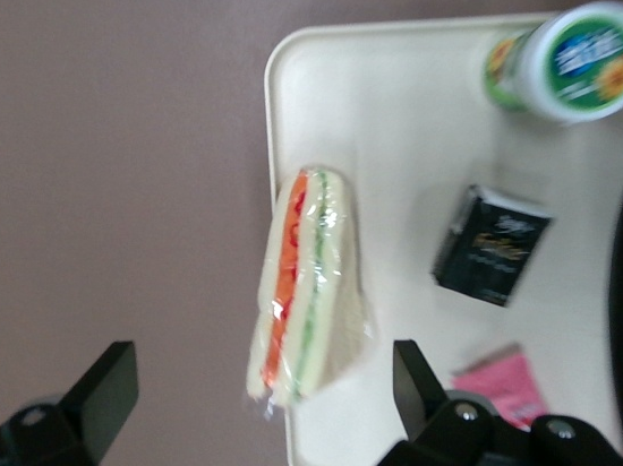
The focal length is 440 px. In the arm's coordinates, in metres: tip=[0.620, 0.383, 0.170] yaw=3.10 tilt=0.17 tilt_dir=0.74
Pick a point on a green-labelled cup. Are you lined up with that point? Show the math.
Green-labelled cup: at (568, 59)
Spot straight below the gripper: (307, 223)
Error right in the picture ≈ 0.132 m
Error up in the picture ≈ 0.099 m
Picture right, in the arm's axes = (cos(yaw), sin(yaw)) = (cos(3.10), sin(3.10)) = (-0.999, 0.042)
Picture up, in the arm's axes = (-sin(yaw), cos(yaw)) = (-0.042, -0.999)
Move = error right × picture right + error up × picture up = 0.132 × (-0.999, 0.042) + 0.099 × (-0.042, -0.999) = (-0.136, -0.093) m
Target = tip + move = (0.620, 0.383) + (-0.136, -0.093) = (0.484, 0.290) m
Distance to move = √((-0.136)² + (-0.093)²) = 0.165 m
Lined up (within 0.02 m)? 0.165 ≥ 0.02, so no
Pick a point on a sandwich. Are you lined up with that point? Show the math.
Sandwich: at (304, 285)
Spot straight below the gripper: (307, 223)
Error right in the picture ≈ -0.001 m
Error up in the picture ≈ -0.038 m
Picture right, in the arm's axes = (cos(yaw), sin(yaw)) = (cos(3.10), sin(3.10)) = (-0.999, 0.042)
Picture up, in the arm's axes = (-sin(yaw), cos(yaw)) = (-0.042, -0.999)
Move = error right × picture right + error up × picture up = -0.001 × (-0.999, 0.042) + (-0.038) × (-0.042, -0.999) = (0.003, 0.038) m
Target = tip + move = (0.620, 0.383) + (0.003, 0.038) = (0.623, 0.421) m
Distance to move = √(0.003² + 0.038²) = 0.038 m
Lined up (within 0.02 m)? 0.038 ≥ 0.02, so no
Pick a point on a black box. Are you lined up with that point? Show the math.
Black box: at (493, 242)
Spot straight below the gripper: (307, 223)
Error right in the picture ≈ 0.123 m
Error up in the picture ≈ -0.016 m
Picture right, in the arm's axes = (cos(yaw), sin(yaw)) = (cos(3.10), sin(3.10)) = (-0.999, 0.042)
Picture up, in the arm's axes = (-sin(yaw), cos(yaw)) = (-0.042, -0.999)
Move = error right × picture right + error up × picture up = 0.123 × (-0.999, 0.042) + (-0.016) × (-0.042, -0.999) = (-0.122, 0.021) m
Target = tip + move = (0.620, 0.383) + (-0.122, 0.021) = (0.498, 0.404) m
Distance to move = √((-0.122)² + 0.021²) = 0.124 m
Lined up (within 0.02 m)? 0.124 ≥ 0.02, so no
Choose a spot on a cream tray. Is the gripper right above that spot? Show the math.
Cream tray: at (382, 138)
Spot straight below the gripper: (307, 223)
Error right in the picture ≈ 0.050 m
Error up in the picture ≈ 0.051 m
Picture right, in the arm's axes = (cos(yaw), sin(yaw)) = (cos(3.10), sin(3.10)) = (-0.999, 0.042)
Picture up, in the arm's axes = (-sin(yaw), cos(yaw)) = (-0.042, -0.999)
Move = error right × picture right + error up × picture up = 0.050 × (-0.999, 0.042) + 0.051 × (-0.042, -0.999) = (-0.052, -0.049) m
Target = tip + move = (0.620, 0.383) + (-0.052, -0.049) = (0.568, 0.334) m
Distance to move = √((-0.052)² + (-0.049)²) = 0.071 m
Lined up (within 0.02 m)? 0.071 ≥ 0.02, so no
